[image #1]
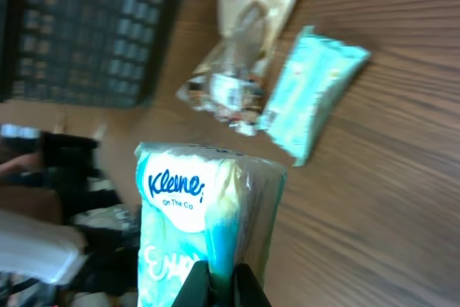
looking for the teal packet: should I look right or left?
right

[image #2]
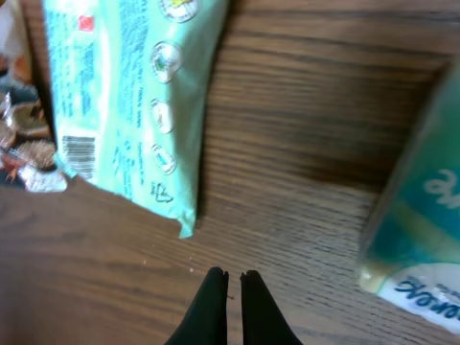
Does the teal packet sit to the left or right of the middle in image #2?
left

